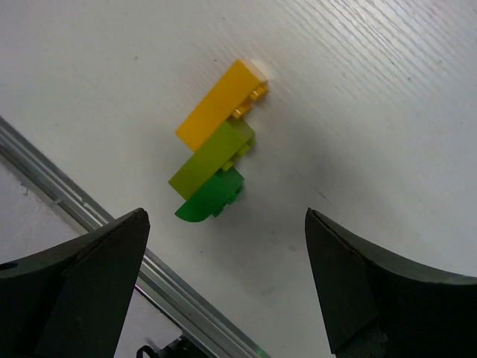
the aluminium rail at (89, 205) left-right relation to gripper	Left.
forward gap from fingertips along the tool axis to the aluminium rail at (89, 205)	7.8 cm.
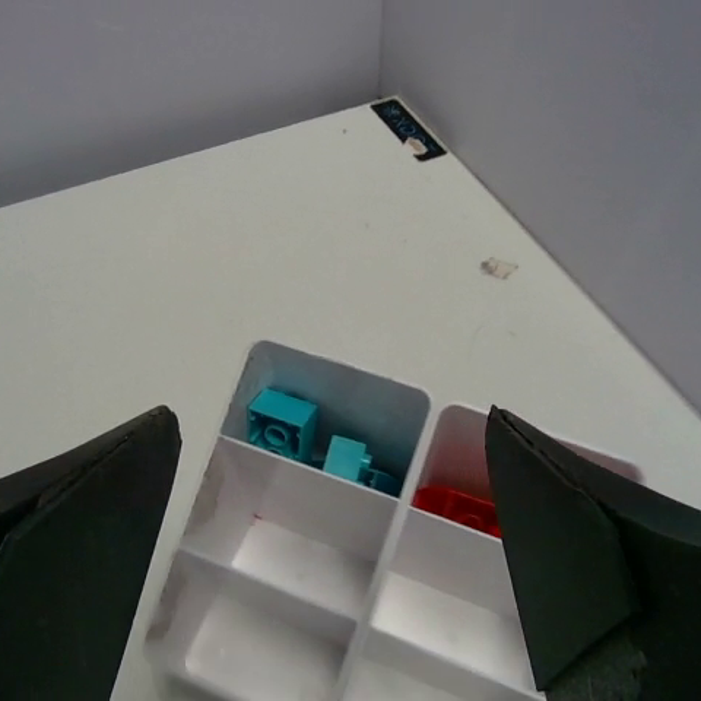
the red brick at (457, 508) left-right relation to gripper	Right.
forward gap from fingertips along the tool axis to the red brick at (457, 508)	5.2 cm.
